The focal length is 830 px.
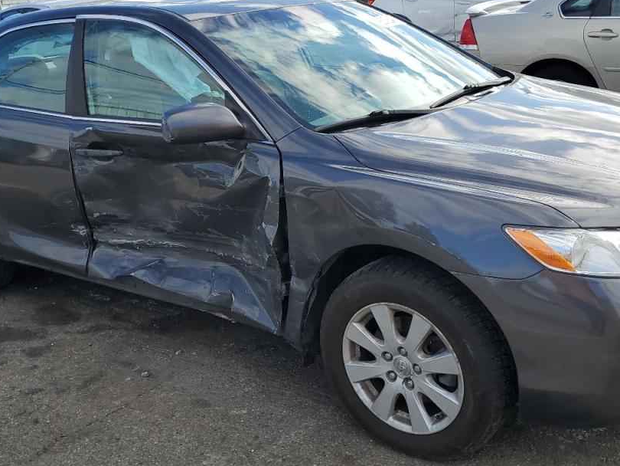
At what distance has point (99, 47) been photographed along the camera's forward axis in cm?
394

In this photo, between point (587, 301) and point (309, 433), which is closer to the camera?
point (587, 301)

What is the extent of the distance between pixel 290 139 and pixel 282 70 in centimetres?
43

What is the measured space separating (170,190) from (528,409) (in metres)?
1.76

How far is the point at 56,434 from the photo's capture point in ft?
11.1

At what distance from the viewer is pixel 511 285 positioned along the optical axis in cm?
261

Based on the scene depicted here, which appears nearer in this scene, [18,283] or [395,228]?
[395,228]

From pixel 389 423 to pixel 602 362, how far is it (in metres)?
0.84

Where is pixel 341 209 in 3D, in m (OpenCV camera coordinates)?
(0.11, -0.08, 3.02)

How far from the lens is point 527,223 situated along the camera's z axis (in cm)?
263

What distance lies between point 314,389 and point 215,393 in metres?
0.43

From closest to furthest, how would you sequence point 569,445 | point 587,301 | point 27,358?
1. point 587,301
2. point 569,445
3. point 27,358

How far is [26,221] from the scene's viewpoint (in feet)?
14.2

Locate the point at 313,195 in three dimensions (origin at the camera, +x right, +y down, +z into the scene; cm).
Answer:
(1, -14, 310)

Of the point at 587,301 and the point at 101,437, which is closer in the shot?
the point at 587,301

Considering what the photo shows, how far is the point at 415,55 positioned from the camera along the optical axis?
13.2 feet

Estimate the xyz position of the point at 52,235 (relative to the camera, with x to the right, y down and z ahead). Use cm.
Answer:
(-131, 1, 426)

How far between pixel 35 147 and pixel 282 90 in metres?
1.44

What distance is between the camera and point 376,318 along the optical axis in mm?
2959

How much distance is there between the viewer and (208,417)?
136 inches

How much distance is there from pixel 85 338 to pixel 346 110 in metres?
1.90

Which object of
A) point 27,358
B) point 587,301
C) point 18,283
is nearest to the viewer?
point 587,301

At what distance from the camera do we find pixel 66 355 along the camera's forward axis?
4122 mm
